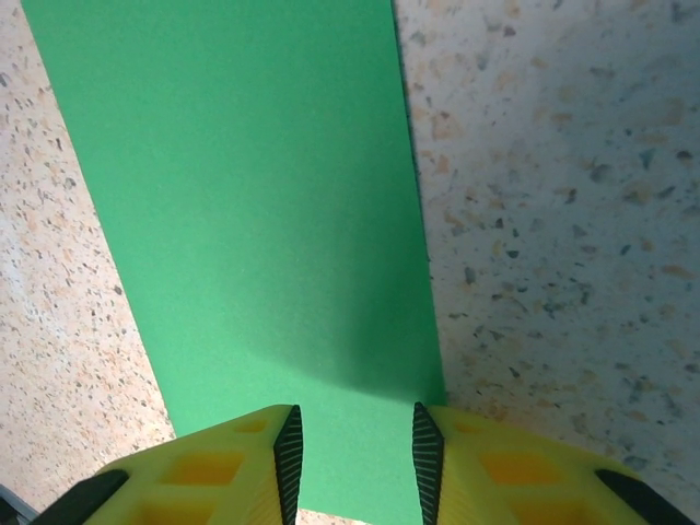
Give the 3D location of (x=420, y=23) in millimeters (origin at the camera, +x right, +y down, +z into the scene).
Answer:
(11, -40, 70)

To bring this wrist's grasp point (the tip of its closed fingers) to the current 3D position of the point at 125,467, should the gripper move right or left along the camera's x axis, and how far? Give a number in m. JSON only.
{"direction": "left", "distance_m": 0.036}

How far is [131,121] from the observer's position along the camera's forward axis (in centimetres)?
11.1

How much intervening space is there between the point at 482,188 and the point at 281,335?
63 mm

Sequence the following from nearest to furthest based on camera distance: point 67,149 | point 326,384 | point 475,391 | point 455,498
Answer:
point 455,498 < point 475,391 < point 326,384 < point 67,149

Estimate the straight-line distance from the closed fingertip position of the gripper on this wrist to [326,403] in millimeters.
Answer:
19

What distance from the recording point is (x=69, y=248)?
5.82 inches

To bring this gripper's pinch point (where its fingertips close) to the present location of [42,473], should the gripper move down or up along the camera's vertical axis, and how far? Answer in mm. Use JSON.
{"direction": "down", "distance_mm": 86}

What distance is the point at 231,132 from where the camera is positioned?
9.6 centimetres

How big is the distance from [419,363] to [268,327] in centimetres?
4.1

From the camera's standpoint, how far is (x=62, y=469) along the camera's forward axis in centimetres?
22.9

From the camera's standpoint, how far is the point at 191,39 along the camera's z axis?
0.304ft

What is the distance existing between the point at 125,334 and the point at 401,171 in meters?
0.120

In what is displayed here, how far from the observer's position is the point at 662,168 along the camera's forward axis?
0.060 meters

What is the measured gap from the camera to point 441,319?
8.6cm

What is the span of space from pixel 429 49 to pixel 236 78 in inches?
1.67

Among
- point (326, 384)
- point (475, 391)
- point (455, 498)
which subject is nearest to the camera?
point (455, 498)

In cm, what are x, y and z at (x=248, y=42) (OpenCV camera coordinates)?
(-2.1, -4.5, 8.6)

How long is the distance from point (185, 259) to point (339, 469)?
0.072m

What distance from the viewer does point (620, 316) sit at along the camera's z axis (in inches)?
2.73

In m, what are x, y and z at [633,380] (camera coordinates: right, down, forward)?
(0.048, 0.019, 0.072)

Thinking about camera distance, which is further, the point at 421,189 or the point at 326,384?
the point at 326,384

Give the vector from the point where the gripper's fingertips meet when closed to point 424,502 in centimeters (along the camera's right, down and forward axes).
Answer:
(1.3, 1.1, -1.1)

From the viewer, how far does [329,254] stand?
9.4cm

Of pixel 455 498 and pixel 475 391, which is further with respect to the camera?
pixel 475 391

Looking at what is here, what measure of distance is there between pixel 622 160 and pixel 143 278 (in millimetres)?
126

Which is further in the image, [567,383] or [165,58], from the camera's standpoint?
[165,58]
